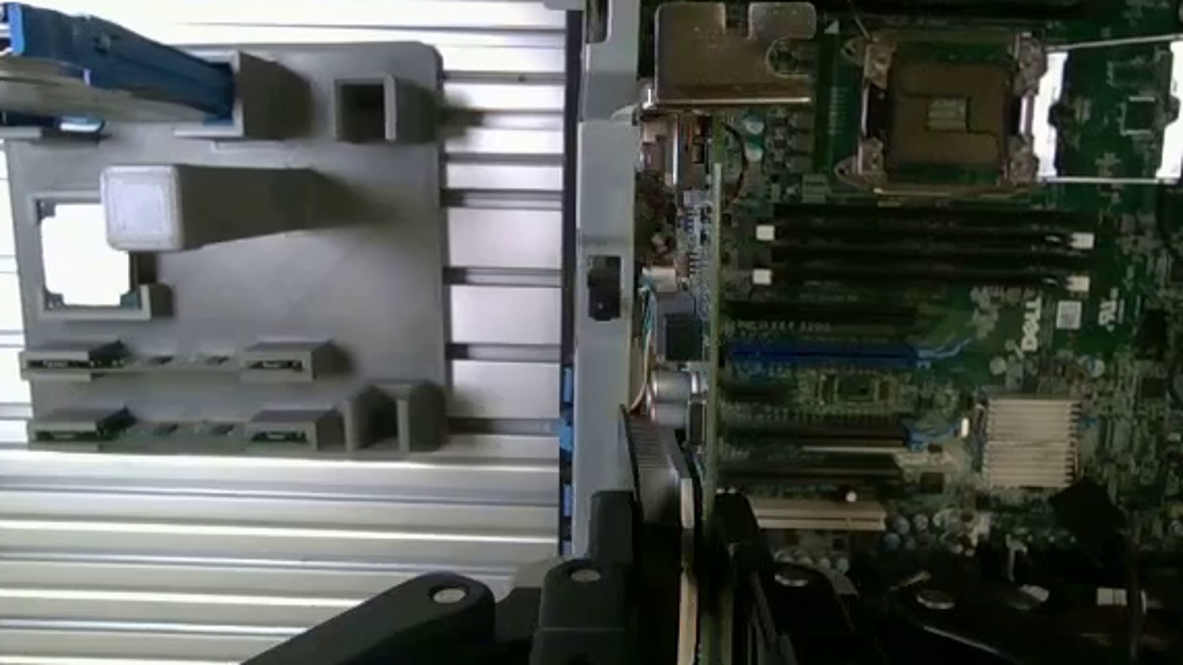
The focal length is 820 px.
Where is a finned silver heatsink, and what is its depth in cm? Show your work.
Position in the image: (1030, 452)
Opposite edges: (985, 441), (1076, 444)
Apparent size = √((1076 − 985)² + (444 − 441)²) = 91 px
True size ≈ 4.5 cm
Distance = focal length × true size / apparent size = 820 × 4.5 / 91 = 40.5 cm
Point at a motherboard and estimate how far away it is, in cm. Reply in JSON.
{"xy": [951, 179], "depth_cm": 38.4}
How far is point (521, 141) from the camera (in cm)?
41.0
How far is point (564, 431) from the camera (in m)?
0.41
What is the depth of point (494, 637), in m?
0.10
